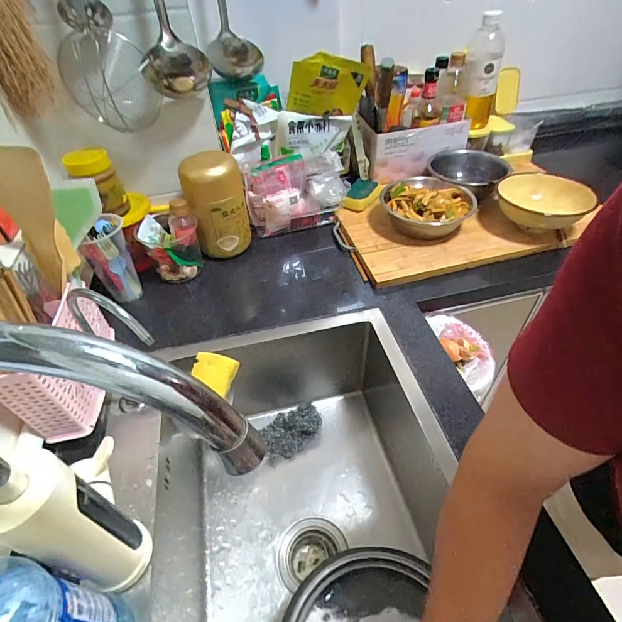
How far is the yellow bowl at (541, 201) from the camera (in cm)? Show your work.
Edge pixels: (498, 203), (597, 199)
Real span: about 20.5 cm
Apparent span = sqrt((597 - 498)^2 + (203 - 199)^2) = 99 px
Focal length: about 380 px
Distance from the camera = focal length * real span / apparent span = 380 * 20.5 / 99 = 78.7 cm
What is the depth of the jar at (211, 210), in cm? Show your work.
Edge pixels: (205, 151), (227, 258)
Real span: about 21.3 cm
Apparent span = sqrt((227 - 205)^2 + (258 - 151)^2) = 109 px
Distance from the camera = focal length * real span / apparent span = 380 * 21.3 / 109 = 74.3 cm
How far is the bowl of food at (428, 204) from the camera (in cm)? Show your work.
Edge pixels: (381, 206), (477, 206)
Real span: about 20.3 cm
Apparent span = 477 - 381 = 96 px
Distance from the camera = focal length * real span / apparent span = 380 * 20.3 / 96 = 80.4 cm
